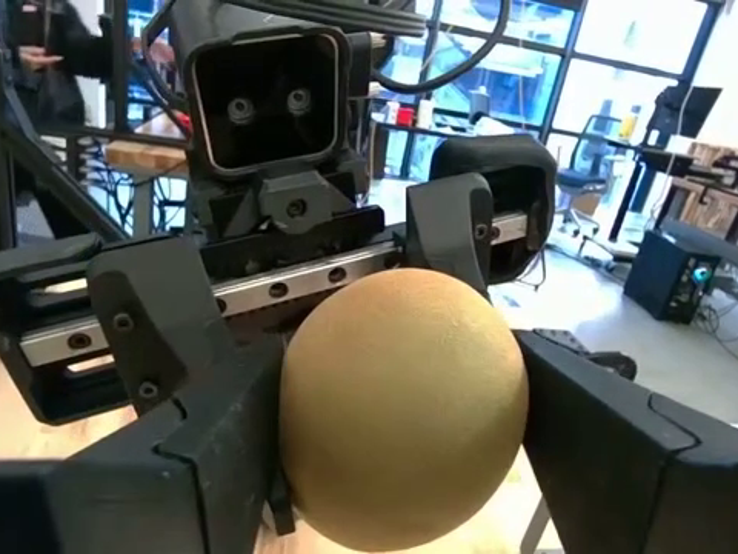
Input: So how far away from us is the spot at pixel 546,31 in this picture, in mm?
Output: About 4628 millimeters.
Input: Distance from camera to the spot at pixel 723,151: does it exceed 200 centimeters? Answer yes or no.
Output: yes
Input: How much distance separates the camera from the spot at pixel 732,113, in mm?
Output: The camera is 3830 millimeters from the spot at pixel 732,113.
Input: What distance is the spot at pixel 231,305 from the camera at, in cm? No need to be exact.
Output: 15 centimeters or so.
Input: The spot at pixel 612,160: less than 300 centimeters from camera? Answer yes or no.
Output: no
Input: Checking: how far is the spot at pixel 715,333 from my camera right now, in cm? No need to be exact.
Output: The spot at pixel 715,333 sits about 312 centimeters away.
